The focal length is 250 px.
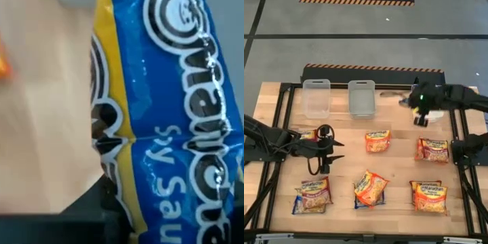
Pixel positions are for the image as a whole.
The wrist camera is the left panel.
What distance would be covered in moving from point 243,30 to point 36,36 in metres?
1.518

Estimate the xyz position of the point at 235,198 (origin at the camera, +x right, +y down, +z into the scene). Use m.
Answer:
(0.030, 0.020, 0.066)

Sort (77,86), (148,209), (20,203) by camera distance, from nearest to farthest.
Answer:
(148,209) < (20,203) < (77,86)

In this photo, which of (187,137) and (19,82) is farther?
(19,82)

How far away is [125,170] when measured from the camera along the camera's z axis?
0.204 feet

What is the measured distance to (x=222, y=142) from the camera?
0.063 meters

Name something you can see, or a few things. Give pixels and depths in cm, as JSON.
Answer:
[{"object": "blue-and-yellow soy sauce packet", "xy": [175, 115], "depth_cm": 6.3}]

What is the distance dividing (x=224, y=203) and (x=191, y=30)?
4.4cm

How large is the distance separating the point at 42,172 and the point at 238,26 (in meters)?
1.550

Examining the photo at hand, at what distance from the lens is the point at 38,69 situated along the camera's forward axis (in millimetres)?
293

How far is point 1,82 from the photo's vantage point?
278 millimetres

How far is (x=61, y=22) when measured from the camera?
0.306 metres

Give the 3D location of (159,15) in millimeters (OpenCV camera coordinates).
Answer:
(10, -27, 63)

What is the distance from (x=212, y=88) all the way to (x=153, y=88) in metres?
0.015

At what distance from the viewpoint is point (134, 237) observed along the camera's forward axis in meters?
0.061

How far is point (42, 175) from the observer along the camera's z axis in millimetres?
289

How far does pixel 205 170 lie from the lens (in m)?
0.059

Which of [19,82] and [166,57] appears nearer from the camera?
[166,57]
